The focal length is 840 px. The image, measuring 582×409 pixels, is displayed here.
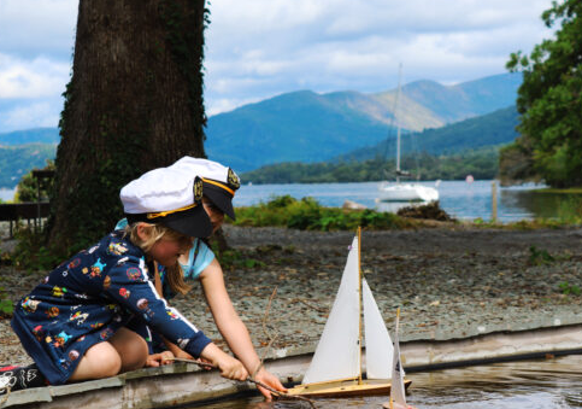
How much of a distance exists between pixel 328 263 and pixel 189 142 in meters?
2.67

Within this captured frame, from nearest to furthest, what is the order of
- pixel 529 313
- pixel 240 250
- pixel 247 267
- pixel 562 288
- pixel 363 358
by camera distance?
pixel 363 358 < pixel 529 313 < pixel 562 288 < pixel 247 267 < pixel 240 250

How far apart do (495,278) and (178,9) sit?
5.26 meters

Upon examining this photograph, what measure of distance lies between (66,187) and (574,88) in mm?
27525

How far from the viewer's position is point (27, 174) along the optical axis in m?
30.6

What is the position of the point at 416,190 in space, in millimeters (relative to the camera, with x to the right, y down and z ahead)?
(9443, -1087, 63473)

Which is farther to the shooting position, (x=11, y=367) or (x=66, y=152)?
(x=66, y=152)

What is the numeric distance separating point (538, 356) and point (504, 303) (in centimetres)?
225

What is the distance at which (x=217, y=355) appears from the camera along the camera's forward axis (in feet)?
13.6

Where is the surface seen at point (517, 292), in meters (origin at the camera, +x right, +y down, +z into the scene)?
(2.54, 0.99, 9.40)

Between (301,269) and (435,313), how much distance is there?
3.45m

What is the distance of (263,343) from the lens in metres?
6.48

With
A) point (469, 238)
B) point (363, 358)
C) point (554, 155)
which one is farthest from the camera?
point (554, 155)

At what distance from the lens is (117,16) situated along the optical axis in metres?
10.6

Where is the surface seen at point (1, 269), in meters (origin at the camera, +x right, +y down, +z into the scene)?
(-3.83, 0.86, 11.20)

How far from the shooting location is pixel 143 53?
10.6m

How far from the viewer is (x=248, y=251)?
42.6ft

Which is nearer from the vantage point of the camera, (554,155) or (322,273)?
(322,273)

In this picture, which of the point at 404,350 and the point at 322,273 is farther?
the point at 322,273

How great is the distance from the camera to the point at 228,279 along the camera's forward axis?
33.5 ft

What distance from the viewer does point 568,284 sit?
983 cm

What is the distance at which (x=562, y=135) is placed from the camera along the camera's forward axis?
1326 inches

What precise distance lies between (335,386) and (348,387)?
109mm
